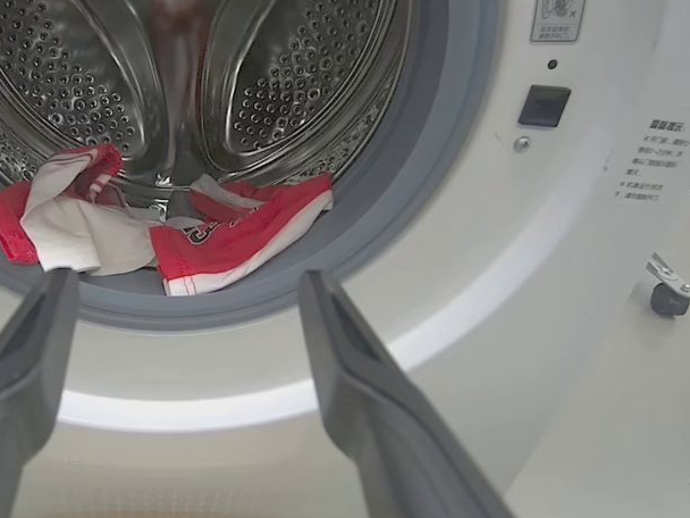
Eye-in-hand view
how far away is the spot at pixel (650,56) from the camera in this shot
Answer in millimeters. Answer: 278 mm from the camera.
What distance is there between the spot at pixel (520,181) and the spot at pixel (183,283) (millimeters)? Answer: 184 mm
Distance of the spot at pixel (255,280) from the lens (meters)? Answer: About 0.316 m from the camera.
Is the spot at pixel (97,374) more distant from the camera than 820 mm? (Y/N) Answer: N
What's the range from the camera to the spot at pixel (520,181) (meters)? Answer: Depth: 0.312 m.
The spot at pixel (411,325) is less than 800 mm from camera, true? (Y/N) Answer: Y
